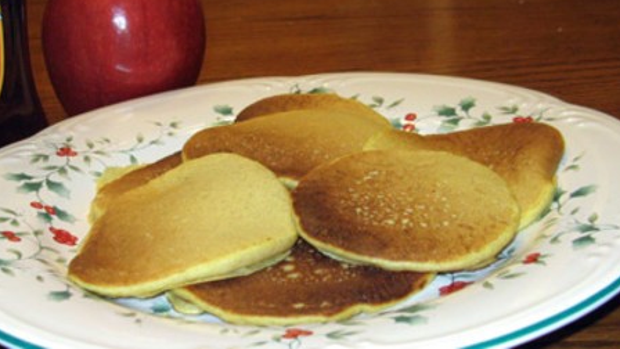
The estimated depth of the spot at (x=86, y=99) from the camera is 955 millimetres.
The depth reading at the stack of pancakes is 725 millimetres.
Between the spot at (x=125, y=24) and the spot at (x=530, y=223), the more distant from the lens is the spot at (x=125, y=24).
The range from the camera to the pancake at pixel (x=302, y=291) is 700 millimetres.
